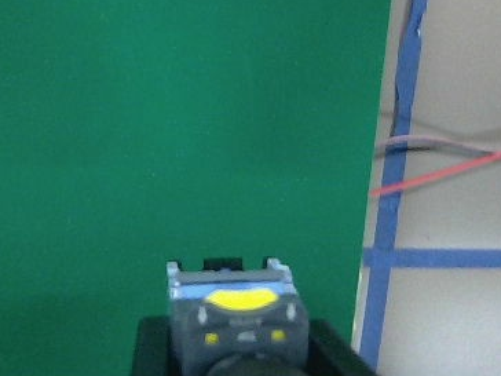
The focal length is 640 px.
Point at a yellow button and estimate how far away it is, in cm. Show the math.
Location: (229, 299)
Endpoints: (205, 301), (277, 298)
Size in pixels = √((277 − 205)² + (301 − 298)²) = 72 px
Physical size ≈ 1.6 cm
Distance = focal length × physical size / size in pixels = 640 × 1.6 / 72 = 14.2 cm
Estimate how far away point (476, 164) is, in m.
0.312
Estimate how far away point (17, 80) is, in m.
0.213
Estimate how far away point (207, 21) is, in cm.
21.5
